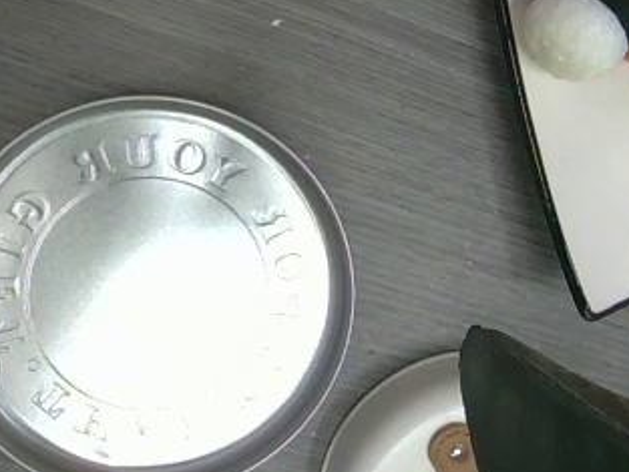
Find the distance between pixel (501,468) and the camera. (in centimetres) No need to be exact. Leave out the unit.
13
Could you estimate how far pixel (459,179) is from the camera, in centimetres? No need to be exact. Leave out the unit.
29
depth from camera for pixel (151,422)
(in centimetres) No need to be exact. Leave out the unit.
27
